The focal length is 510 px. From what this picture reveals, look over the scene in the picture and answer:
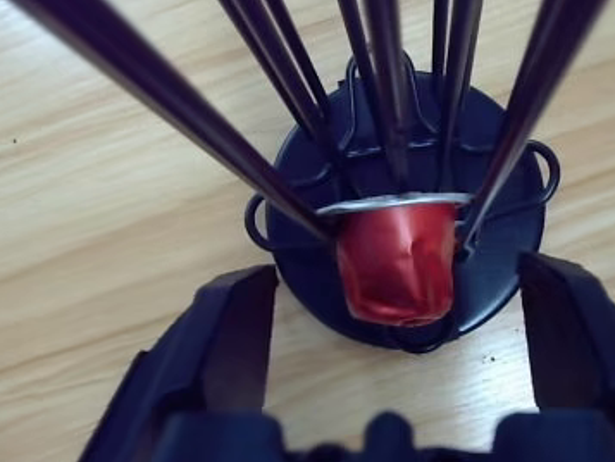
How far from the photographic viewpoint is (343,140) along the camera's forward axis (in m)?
0.21

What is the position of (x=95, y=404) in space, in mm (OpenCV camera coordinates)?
(-88, 73, 223)

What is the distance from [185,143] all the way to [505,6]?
147mm

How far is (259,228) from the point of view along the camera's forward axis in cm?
22.1

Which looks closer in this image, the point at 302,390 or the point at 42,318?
the point at 302,390

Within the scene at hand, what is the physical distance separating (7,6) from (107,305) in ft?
0.48

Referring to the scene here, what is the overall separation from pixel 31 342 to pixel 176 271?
0.07 m

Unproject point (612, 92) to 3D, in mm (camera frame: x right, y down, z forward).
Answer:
(123, -57, 199)

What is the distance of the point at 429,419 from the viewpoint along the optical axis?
192mm

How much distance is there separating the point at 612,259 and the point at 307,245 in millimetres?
121

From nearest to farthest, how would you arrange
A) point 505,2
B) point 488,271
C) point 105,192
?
1. point 488,271
2. point 505,2
3. point 105,192

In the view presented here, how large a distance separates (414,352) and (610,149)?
11.4 centimetres

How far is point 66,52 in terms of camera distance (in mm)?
253

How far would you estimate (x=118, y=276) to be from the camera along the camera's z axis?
9.10 inches

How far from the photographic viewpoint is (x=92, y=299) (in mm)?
232

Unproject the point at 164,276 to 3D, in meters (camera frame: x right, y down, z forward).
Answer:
(-0.060, 0.020, 0.227)

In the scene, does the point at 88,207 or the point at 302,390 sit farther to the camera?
the point at 88,207

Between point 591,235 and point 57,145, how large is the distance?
229 millimetres

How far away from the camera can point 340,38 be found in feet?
0.75

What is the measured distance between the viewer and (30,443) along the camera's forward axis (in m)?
0.23

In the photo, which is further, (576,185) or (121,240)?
(121,240)

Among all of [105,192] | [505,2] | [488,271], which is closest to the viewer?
[488,271]

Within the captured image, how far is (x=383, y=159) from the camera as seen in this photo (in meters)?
0.20
